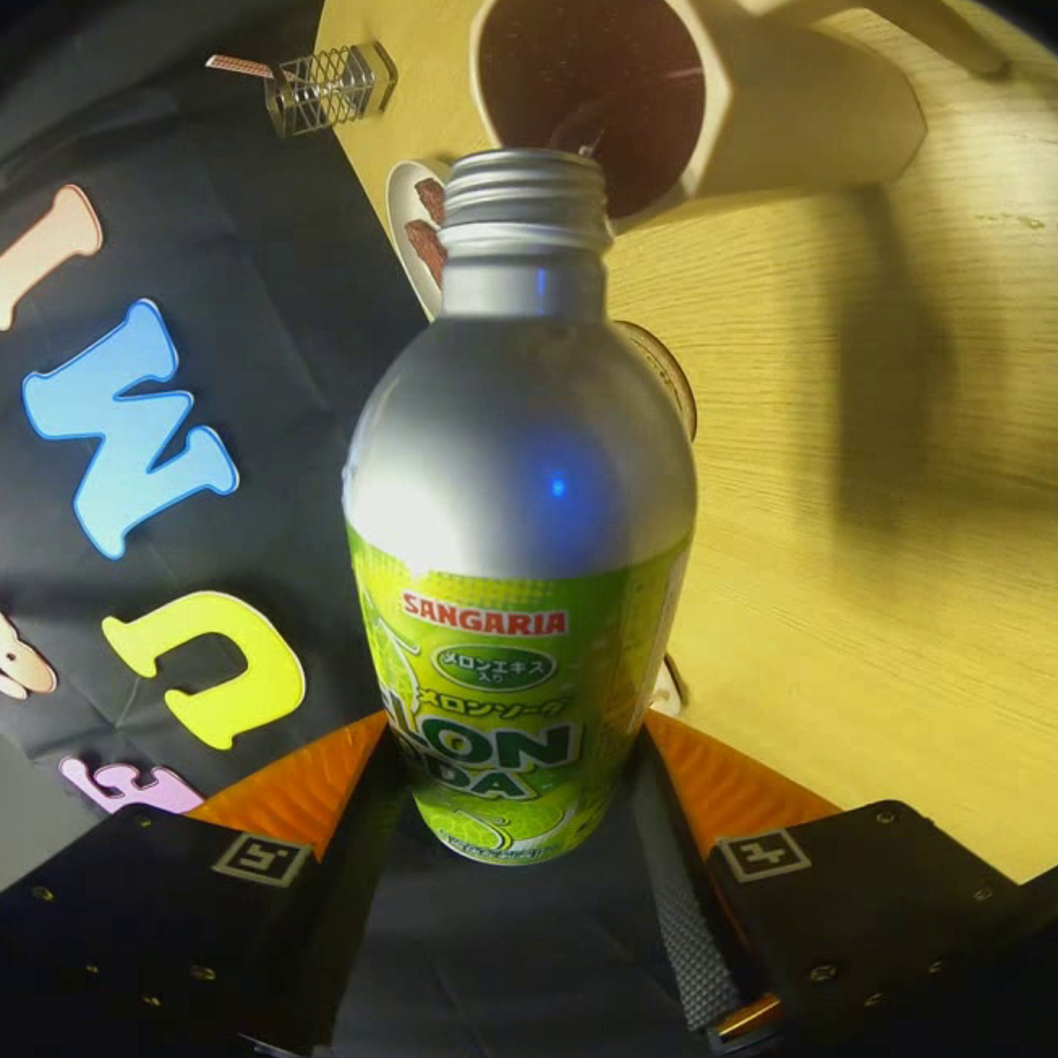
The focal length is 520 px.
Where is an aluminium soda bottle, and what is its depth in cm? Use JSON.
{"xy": [519, 473], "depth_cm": 7.0}
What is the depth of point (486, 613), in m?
0.076
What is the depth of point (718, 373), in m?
0.223
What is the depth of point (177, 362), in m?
0.602
